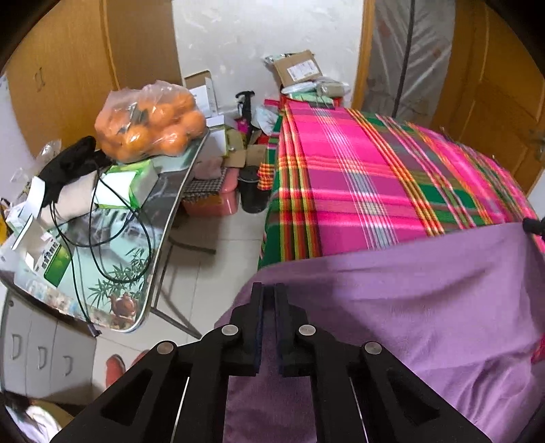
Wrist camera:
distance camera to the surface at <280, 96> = 834 millimetres
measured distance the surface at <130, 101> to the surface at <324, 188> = 491 millimetres
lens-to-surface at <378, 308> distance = 116 millimetres
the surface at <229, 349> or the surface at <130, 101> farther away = the surface at <130, 101>
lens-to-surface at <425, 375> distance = 88 millimetres
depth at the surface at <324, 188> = 198 millimetres
